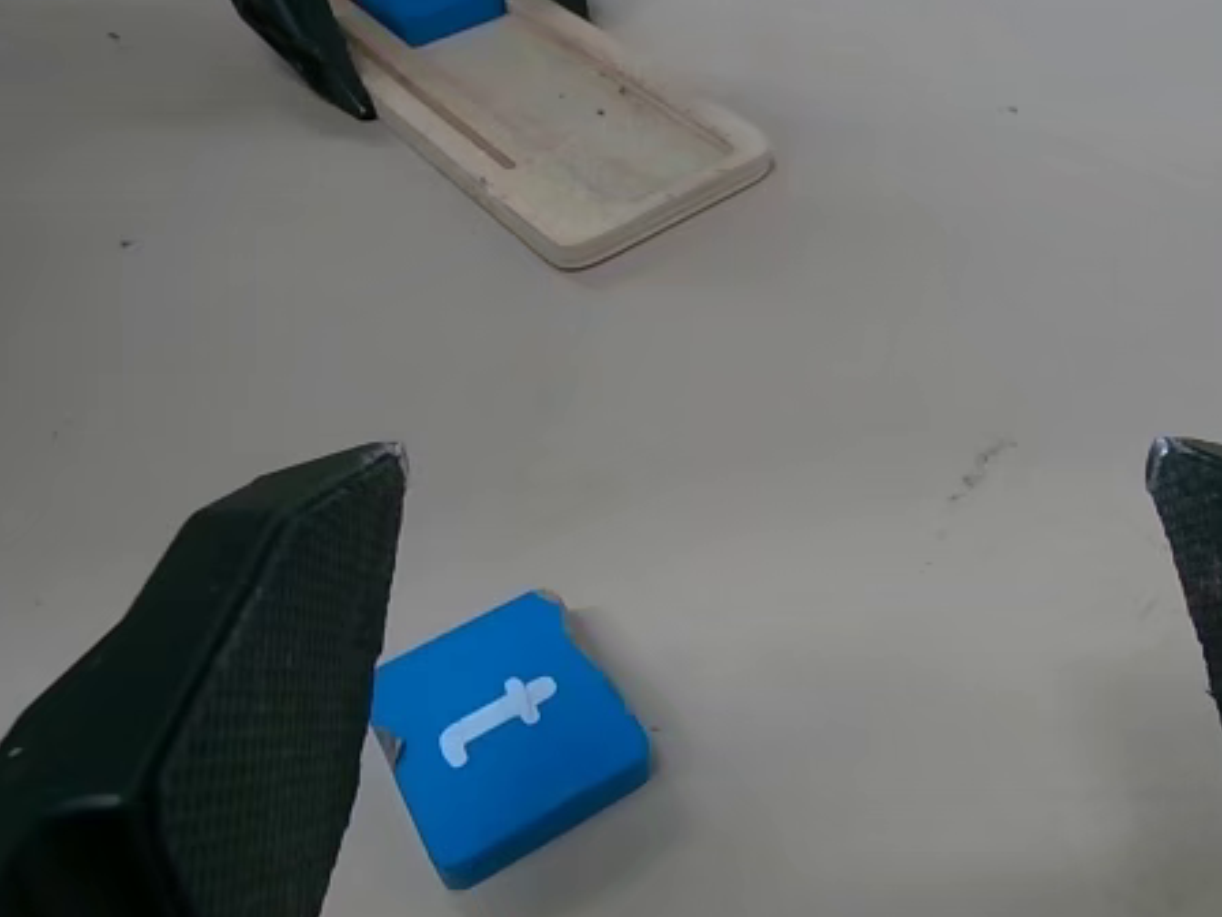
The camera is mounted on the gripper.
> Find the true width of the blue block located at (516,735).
28 mm
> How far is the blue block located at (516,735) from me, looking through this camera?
136 mm
